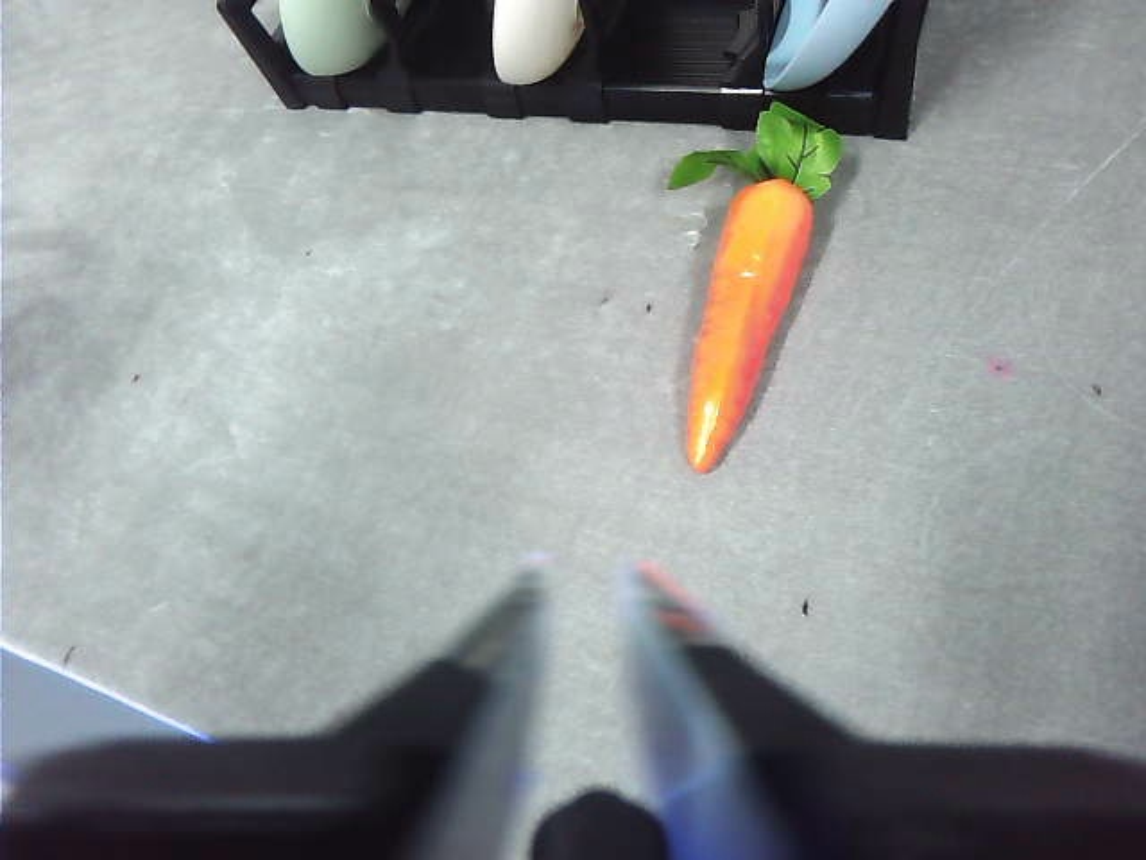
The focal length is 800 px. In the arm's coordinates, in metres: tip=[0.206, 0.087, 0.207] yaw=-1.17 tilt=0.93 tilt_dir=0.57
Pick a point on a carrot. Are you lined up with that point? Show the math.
Carrot: pixel (765, 237)
Going straight down, the gripper lands at: (696, 769)
Gap right in the image ~ 0.048 m
Gap up in the image ~ 0.211 m
Image right, in the arm's axes = (cos(yaw), sin(yaw)) = (cos(-1.17), sin(-1.17)) = (0.390, -0.921)
Image up, in the arm's axes = (-sin(yaw), cos(yaw)) = (0.921, 0.390)
Move = gap right * image right + gap up * image up = 0.048 * (0.390, -0.921) + 0.211 * (0.921, 0.390) = (0.213, 0.038) m
Goal = tip + move = (0.206, 0.087) + (0.213, 0.038) = (0.419, 0.125) m
Length of the move = sqrt(0.213**2 + 0.038**2) = 0.216 m
Lined up (within 0.02 m)? 0.216 >= 0.02, so no
